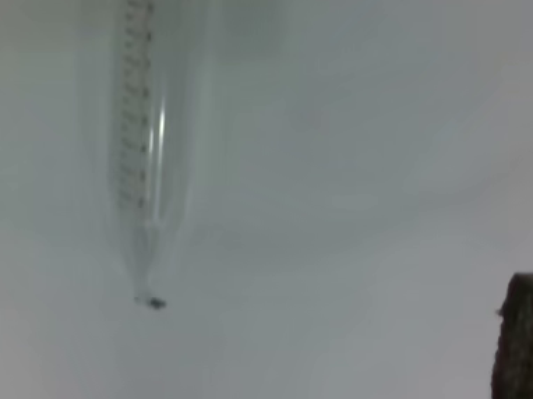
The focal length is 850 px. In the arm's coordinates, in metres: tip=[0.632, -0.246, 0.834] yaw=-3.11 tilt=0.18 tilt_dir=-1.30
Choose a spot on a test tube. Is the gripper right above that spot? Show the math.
Test tube: at (158, 63)
Spot straight below the gripper: (167, 161)
Error right in the image ≈ -0.002 m
Error up in the image ≈ 0.024 m
Image right, in the arm's axes = (cos(yaw), sin(yaw)) = (cos(-3.11), sin(-3.11)) = (-1.000, -0.032)
Image up, in the arm's axes = (-sin(yaw), cos(yaw)) = (0.032, -1.000)
Move = error right × image right + error up × image up = -0.002 × (-1.000, -0.032) + 0.024 × (0.032, -1.000) = (0.003, -0.024) m
Goal = tip + move = (0.632, -0.246) + (0.003, -0.024) = (0.635, -0.270) m
Length of the move = √(0.003² + (-0.024)²) = 0.024 m
Lined up (within 0.02 m)? 0.024 ≥ 0.02, so no
